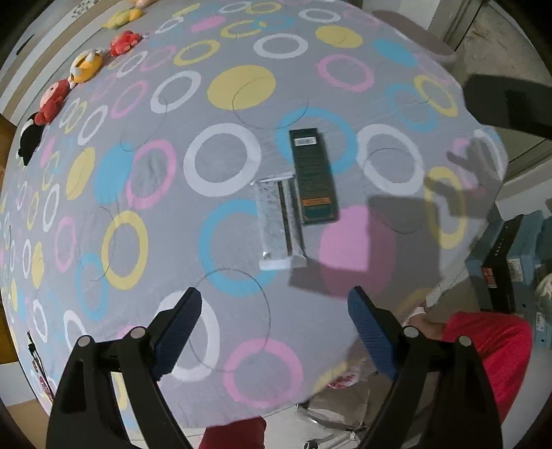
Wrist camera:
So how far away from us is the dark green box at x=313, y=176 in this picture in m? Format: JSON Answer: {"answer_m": 0.22}
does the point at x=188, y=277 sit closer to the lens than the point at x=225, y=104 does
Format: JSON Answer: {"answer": true}
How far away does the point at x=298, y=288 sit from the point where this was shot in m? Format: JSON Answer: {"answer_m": 0.22}
